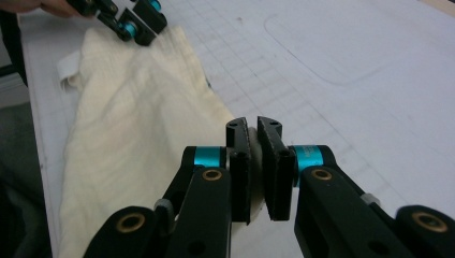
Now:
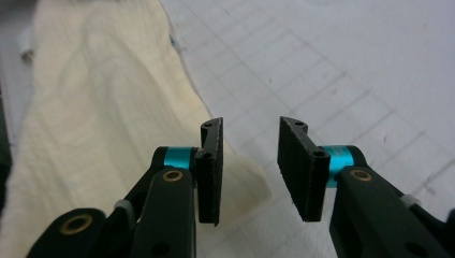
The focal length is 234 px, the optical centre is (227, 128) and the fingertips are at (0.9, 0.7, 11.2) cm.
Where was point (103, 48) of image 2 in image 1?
[150, 83]
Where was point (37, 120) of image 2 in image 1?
[79, 143]
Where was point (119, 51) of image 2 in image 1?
[163, 84]
